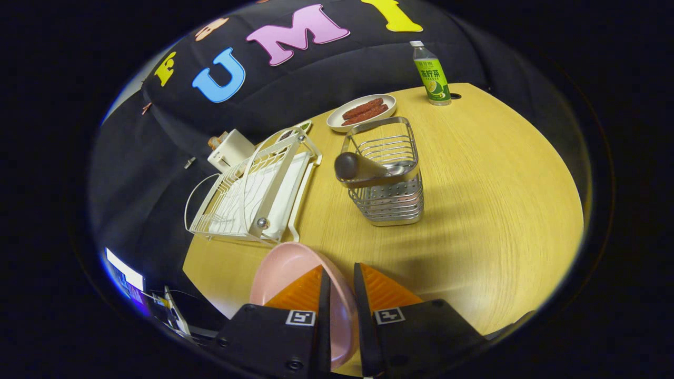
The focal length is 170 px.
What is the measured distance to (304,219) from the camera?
29.1cm

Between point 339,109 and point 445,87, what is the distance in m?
0.322

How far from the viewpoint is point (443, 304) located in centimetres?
6.2

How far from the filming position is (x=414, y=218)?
0.186m

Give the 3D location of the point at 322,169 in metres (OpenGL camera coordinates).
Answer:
(-0.041, 0.067, -0.362)

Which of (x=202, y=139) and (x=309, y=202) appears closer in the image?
(x=309, y=202)

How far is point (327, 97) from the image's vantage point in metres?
0.574

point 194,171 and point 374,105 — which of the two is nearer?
point 374,105

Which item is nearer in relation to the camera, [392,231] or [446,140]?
[392,231]

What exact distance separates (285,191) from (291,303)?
0.977ft

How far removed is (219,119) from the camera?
0.625 meters

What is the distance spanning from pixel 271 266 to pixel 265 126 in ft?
2.410

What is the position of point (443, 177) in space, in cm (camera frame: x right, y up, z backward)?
(14.4, 3.2, -21.4)

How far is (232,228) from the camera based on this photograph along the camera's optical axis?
1.225 feet

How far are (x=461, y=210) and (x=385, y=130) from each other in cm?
25.7

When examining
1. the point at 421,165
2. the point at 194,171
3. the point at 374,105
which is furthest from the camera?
the point at 194,171

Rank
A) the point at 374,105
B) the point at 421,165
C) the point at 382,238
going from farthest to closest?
the point at 374,105 → the point at 421,165 → the point at 382,238

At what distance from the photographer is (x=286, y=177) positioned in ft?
1.287

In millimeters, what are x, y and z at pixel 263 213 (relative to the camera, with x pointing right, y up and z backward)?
(-105, -26, -215)

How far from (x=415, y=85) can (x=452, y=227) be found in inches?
25.78

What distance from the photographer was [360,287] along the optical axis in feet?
0.332

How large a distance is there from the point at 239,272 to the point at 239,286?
37 millimetres

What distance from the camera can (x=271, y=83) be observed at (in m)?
0.502
